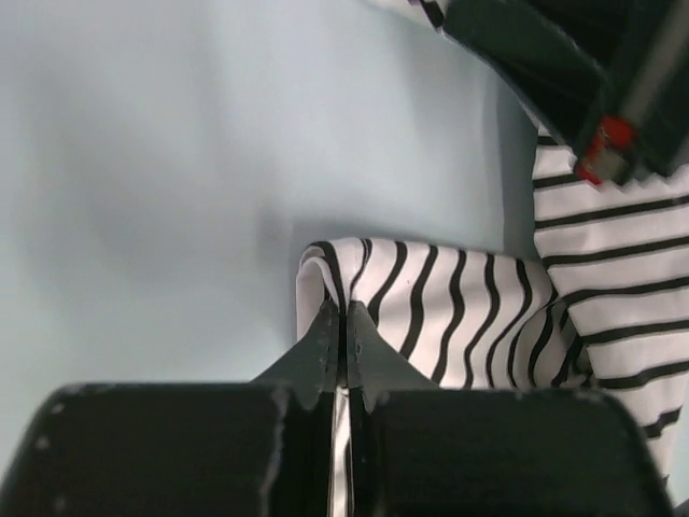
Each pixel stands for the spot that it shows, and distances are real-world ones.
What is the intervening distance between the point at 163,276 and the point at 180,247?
0.037 feet

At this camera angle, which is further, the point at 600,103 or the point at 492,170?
the point at 492,170

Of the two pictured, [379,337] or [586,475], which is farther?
[379,337]

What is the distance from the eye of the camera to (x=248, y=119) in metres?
0.145

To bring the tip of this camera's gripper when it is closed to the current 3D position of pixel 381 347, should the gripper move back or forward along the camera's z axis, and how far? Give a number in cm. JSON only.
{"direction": "back", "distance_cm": 4.8}

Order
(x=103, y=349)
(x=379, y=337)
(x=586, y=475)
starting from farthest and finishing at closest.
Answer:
(x=103, y=349) → (x=379, y=337) → (x=586, y=475)

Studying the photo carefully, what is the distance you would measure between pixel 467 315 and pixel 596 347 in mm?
56

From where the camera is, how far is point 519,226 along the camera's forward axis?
0.206m

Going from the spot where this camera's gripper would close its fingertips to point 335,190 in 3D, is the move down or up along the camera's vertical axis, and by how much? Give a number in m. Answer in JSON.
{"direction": "up", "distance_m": 0.046}

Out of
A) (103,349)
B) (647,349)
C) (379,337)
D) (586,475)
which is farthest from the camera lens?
(647,349)

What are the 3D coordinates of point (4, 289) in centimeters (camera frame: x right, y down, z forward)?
(-10.2, 0.8, 12.4)

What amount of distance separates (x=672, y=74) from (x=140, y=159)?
0.481 feet

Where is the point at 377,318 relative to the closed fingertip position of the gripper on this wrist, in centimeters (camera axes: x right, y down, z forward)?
(1.4, 0.5, 2.4)

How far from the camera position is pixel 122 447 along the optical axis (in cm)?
3.2

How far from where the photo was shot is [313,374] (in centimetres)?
8.4

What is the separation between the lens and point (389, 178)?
17.3cm

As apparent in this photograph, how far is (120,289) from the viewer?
0.449 feet

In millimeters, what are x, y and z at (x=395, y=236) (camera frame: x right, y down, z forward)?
(20, -11, 178)

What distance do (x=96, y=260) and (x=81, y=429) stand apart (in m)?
0.117

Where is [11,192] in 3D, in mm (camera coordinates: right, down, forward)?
(-97, -20, 120)

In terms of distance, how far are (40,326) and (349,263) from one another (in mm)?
102

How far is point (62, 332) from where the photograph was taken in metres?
0.132

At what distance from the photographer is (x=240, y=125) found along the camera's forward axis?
144mm

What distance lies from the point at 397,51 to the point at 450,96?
0.030 metres

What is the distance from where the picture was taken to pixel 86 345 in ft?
0.444

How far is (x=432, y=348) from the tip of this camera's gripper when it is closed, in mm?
58

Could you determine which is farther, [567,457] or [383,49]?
[383,49]
